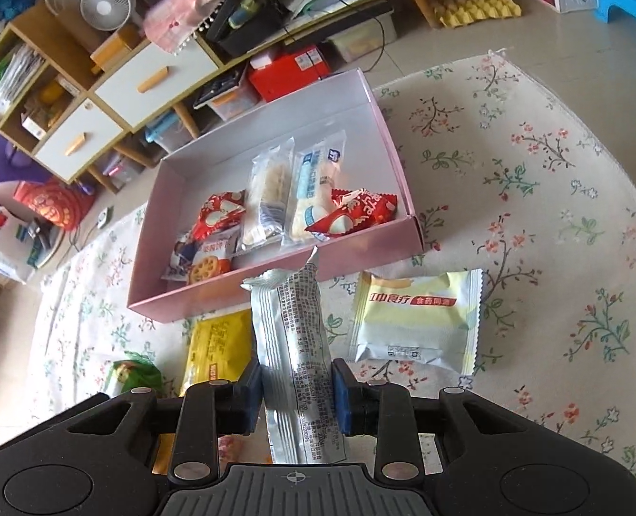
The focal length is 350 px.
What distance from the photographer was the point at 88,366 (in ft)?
1.10

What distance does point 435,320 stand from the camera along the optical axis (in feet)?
0.66

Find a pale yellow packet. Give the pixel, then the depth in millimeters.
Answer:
(417, 319), 205 millimeters

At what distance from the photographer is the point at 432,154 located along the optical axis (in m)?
0.28

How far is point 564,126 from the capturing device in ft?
0.76

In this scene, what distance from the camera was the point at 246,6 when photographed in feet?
2.42

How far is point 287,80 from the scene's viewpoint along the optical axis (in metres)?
0.97

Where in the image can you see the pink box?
(392,140)

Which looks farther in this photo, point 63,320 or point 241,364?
point 63,320

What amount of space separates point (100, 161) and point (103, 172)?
0.05 metres

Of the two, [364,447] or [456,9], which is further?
[456,9]

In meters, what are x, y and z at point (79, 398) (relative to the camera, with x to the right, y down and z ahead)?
(-0.277, 0.161, 0.322)

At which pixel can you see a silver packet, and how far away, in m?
(297,348), 0.123 m

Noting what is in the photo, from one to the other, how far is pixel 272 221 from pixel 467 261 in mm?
152

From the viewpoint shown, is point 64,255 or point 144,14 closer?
point 144,14

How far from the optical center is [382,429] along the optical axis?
0.07 metres

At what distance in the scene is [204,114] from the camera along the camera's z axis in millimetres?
1113

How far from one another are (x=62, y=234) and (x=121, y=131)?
72.6cm

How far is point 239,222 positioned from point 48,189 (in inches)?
54.59

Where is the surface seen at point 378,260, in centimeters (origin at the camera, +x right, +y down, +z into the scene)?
(4.2, 0.2, 24.4)
